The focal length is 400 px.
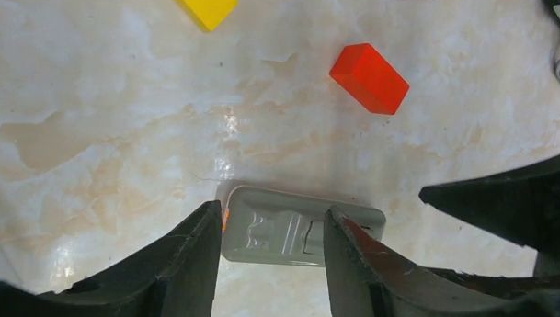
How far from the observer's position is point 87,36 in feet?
0.676

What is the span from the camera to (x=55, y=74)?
20.2 centimetres

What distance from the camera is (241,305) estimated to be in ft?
0.922

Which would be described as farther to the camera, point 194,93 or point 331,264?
point 194,93

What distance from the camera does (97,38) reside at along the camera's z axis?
0.208 m

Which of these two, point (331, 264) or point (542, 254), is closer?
point (331, 264)

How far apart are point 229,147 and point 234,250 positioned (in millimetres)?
66

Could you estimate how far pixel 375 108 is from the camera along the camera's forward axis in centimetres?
29.4

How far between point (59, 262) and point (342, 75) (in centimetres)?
21.0

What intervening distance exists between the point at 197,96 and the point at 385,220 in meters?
0.178

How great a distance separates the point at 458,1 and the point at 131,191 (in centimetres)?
29.8

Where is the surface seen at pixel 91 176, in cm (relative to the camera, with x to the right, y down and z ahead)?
(-10.6, 1.0, 21.8)

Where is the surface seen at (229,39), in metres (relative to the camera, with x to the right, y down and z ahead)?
(-0.031, -0.073, 0.244)

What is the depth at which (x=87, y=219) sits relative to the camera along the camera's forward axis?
0.221m

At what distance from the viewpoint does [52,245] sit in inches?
8.44

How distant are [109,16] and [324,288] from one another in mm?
244

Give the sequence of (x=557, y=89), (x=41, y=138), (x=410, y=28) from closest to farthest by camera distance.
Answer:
(x=41, y=138), (x=410, y=28), (x=557, y=89)

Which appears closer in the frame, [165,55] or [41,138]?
[41,138]

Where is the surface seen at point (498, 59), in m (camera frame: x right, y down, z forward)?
(0.202, -0.092, 0.371)

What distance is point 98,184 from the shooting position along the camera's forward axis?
0.726ft

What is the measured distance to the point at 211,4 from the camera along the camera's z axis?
0.222 m

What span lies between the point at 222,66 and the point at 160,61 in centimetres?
3.8

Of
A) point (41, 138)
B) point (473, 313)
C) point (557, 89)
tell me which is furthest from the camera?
point (557, 89)
